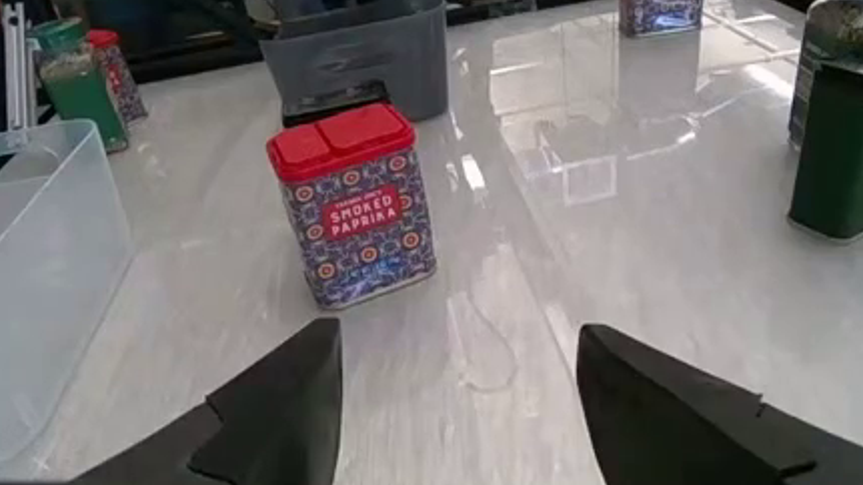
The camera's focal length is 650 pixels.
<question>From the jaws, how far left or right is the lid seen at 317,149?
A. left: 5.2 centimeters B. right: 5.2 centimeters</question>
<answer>A. left: 5.2 centimeters</answer>
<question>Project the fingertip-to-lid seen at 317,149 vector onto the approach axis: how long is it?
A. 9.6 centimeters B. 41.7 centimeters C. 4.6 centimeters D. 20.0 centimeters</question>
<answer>D. 20.0 centimeters</answer>
